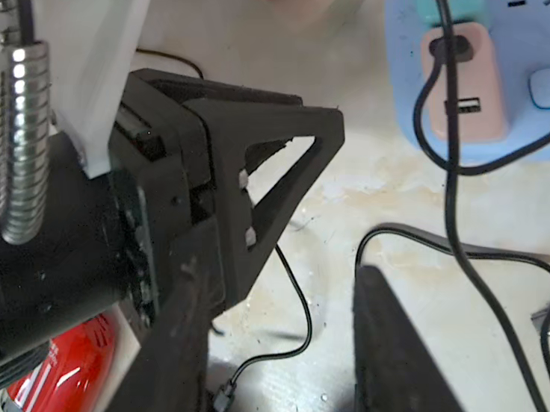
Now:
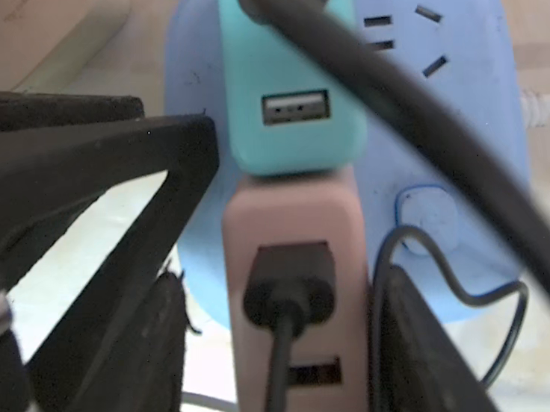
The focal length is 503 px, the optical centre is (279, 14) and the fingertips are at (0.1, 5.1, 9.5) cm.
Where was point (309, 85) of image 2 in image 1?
out of view
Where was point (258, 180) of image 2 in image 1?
[434, 26]
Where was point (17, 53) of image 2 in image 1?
[309, 10]
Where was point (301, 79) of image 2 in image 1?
out of view
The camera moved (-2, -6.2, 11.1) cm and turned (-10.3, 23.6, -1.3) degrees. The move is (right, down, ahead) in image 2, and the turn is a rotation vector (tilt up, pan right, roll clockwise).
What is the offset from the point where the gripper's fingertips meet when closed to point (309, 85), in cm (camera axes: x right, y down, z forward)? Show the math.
In image 1: out of view, so can't triangulate
Depth by eye ≈ 9.3 cm
Right of the camera = (x - centre x) · depth / focal length = (309 - 279) · 9.3 / 503 = 0.6 cm
Down from the camera = (y - centre y) · depth / focal length = (85 - 14) · 9.3 / 503 = 1.3 cm
From the fingertips = (right, down, depth) - fingertips = (0.6, 1.3, 9.3) - (0.1, 5.1, 9.5) = (0.5, -3.8, -0.2) cm
Would the fingertips close on that exact spot? no
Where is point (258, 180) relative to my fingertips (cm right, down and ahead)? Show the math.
In image 1: (434, 26)
Lens distortion: small
Without the rotation = (434, 26) rotated by (10.3, -23.6, 1.3) degrees = (223, -64)
Disparity in y = -64 - 180 = -244 px
Pixels from centre = -64 - 14 = -78 px
Depth = (focal length · move down - pixels from centre · move ahead) / disparity = (503 · (-6.2) - (-78) · 11.1) / (-244) = (-3118.6 - (-865.8)) / (-244) = -2252.8 / (-244) = 9.2 cm
Right of the camera ≈ -0.4 cm
Down from the camera ≈ 2.8 cm
From the fingertips = (right, down, depth) - fingertips = (-0.4, 2.8, 9.2) - (0.1, 5.1, 9.5) = (-0.5, -2.3, -0.3) cm
Would the fingertips close on that exact spot? no
